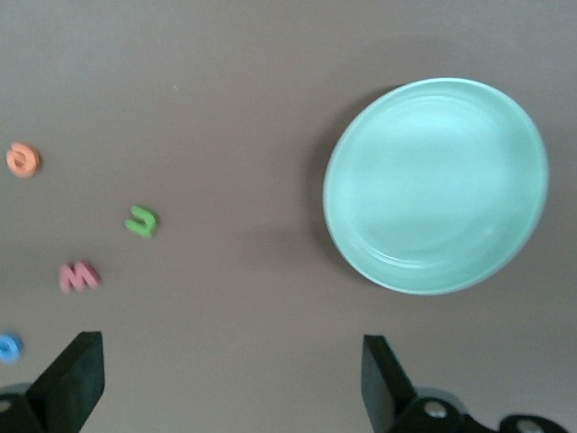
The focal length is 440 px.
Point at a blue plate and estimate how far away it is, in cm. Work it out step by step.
Position in the image: (437, 177)
Endpoints: (354, 267), (517, 104)
Apparent span = sqrt((517 - 354)^2 + (267 - 104)^2) = 231 px
Actual span ≈ 19.9 cm
Distance from the camera = focal length * actual span / apparent span = 440 * 19.9 / 231 = 37.9 cm
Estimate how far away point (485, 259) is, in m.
0.42
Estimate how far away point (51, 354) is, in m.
0.45
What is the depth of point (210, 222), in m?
0.42
